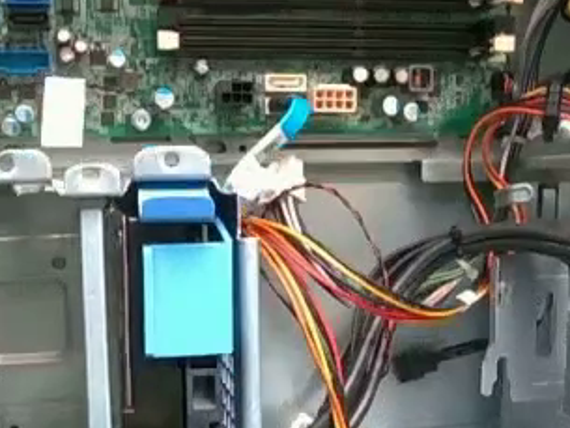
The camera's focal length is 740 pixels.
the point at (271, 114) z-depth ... 31.2 cm.
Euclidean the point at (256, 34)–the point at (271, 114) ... 3.3 cm.
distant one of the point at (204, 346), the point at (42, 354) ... The point at (42, 354).
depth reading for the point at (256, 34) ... 30.7 cm.
